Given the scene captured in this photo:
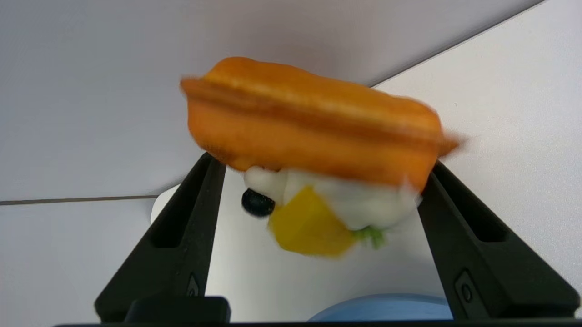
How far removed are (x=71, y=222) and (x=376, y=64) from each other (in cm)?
26.3

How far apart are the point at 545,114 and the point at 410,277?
10.1 cm

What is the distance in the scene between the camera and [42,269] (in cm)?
21.7

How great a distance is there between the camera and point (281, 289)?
0.203 m

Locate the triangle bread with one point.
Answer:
(314,131)

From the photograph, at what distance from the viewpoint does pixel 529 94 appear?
0.453 feet

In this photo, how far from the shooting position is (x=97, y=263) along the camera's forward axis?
24.6 centimetres

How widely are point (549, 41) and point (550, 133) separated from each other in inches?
1.70

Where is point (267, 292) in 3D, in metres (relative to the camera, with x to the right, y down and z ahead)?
(-0.020, 0.090, 0.211)

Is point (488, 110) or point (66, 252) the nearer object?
point (488, 110)

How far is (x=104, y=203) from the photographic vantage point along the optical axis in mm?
263

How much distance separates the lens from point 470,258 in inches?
3.00

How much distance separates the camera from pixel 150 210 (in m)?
0.296

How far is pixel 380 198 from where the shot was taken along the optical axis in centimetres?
8.8

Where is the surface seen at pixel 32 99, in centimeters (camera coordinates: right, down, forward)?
(-11.0, -2.9, 12.1)

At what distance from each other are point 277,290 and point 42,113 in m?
0.168

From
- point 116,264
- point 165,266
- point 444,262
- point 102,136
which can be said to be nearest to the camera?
point 165,266

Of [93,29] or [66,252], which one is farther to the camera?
[66,252]
